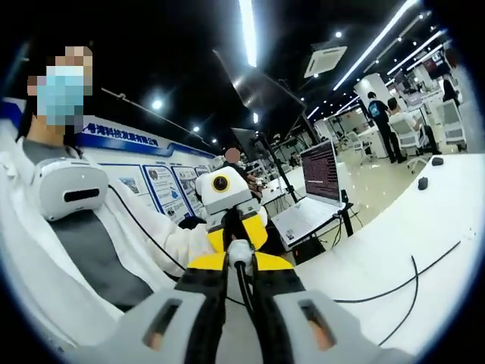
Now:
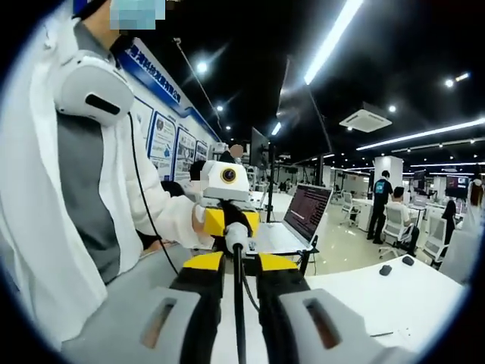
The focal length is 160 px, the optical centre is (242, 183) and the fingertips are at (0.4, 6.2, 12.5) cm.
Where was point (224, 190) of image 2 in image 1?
[224, 200]
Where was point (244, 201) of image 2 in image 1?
[248, 200]
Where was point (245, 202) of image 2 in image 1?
[250, 201]
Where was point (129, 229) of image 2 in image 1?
[165, 281]
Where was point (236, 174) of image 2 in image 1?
[226, 178]
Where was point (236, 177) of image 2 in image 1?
[229, 181]
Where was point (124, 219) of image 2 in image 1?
[155, 276]
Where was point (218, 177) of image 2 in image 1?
[212, 191]
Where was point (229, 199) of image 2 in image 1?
[233, 206]
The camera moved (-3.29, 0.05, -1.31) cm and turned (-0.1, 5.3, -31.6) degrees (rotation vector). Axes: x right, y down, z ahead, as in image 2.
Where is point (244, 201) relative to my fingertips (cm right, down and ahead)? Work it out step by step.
Match in image 1: (248, 200)
Lens distortion: small
With the camera's turn undone = (248, 200) rotated by (0.1, -5.3, 31.6) degrees = (224, 196)
Disparity in x = 224 - 244 = -20 px
Pixels from centre = 224 - 242 = -18 px
Depth = (focal length × move right - pixels from centre × move ahead) / disparity = (160 × (-3.29) - (-18) × (-1.31)) / (-20) = (-526.4 - 23.58) / (-20) = -549.98 / (-20) = 27.5 cm
Right of the camera = (x - centre x) × depth / focal length = (244 - 242) × 27.5 / 160 = 0.3 cm
Down from the camera = (y - centre y) × depth / focal length = (201 - 183) × 27.5 / 160 = 3.1 cm
From the fingertips = (right, down, depth) - fingertips = (0.3, 3.1, 27.5) - (0.4, 6.2, 12.5) = (-0.1, -3.1, 15.0) cm
Between the fingers? no
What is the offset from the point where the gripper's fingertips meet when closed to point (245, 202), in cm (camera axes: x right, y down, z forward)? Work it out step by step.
Match in image 1: (250, 201)
Lens distortion: small
With the camera's turn undone = (250, 201) rotated by (0.1, -5.3, 31.6) degrees = (225, 198)
Disparity in x = 225 - 245 = -20 px
Pixels from centre = 225 - 242 = -17 px
Depth = (focal length × move right - pixels from centre × move ahead) / disparity = (160 × (-3.29) - (-17) × (-1.31)) / (-20) = (-526.4 - 22.27) / (-20) = -548.67 / (-20) = 27.4 cm
Right of the camera ≈ 0.4 cm
Down from the camera ≈ 3.4 cm
From the fingertips = (right, down, depth) - fingertips = (0.4, 3.4, 27.4) - (0.4, 6.2, 12.5) = (0.0, -2.8, 14.9) cm
Between the fingers? no
